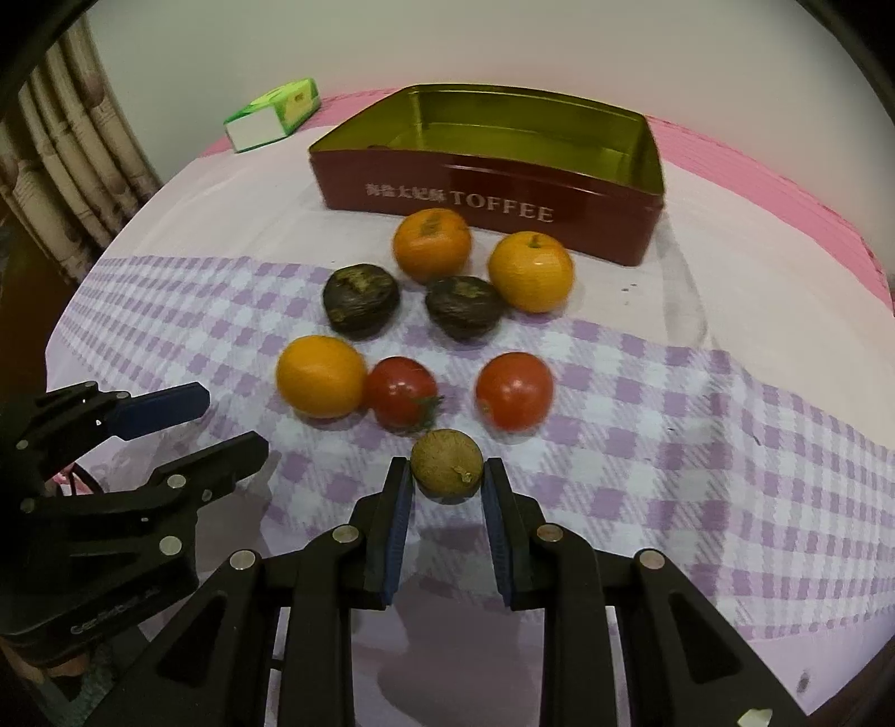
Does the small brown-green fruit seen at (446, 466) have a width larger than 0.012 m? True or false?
true
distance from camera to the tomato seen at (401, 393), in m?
The depth is 0.130 m.
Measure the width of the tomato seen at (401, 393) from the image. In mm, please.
Looks like 30 mm.
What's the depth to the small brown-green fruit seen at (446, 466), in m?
Maybe 0.112 m.
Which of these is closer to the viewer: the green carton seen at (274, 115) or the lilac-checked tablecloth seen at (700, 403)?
Going with the lilac-checked tablecloth.
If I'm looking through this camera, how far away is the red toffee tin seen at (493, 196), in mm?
Estimated at 178 mm.
